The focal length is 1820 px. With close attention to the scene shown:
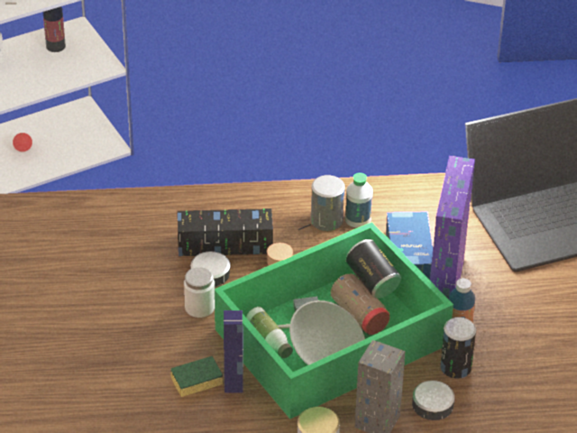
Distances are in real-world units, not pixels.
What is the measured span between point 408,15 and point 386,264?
2.533 metres

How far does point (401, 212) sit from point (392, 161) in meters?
1.591

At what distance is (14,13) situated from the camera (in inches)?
202.20

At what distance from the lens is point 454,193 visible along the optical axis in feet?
12.406

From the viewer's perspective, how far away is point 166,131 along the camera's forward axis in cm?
576.3

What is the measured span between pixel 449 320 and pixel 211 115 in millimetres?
2228

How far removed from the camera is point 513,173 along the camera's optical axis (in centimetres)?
417.2

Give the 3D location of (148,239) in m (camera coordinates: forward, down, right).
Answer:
(4.091, 0.052, -0.316)

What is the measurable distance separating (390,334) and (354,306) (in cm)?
16.3

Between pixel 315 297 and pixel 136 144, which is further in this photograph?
pixel 136 144

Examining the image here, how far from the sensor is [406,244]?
4.006 meters

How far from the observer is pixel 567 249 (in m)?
4.066

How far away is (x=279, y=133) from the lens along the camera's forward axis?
18.908 ft

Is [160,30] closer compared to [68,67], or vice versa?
[68,67]

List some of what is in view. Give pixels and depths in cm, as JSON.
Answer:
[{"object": "bowl", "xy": [323, 330], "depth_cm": 383.7}, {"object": "jar", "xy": [199, 292], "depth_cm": 385.3}]

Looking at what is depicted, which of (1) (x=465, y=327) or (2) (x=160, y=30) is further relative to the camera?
(2) (x=160, y=30)

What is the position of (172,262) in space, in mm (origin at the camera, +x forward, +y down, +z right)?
(4037, 101, -257)

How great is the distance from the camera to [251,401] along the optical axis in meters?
3.730
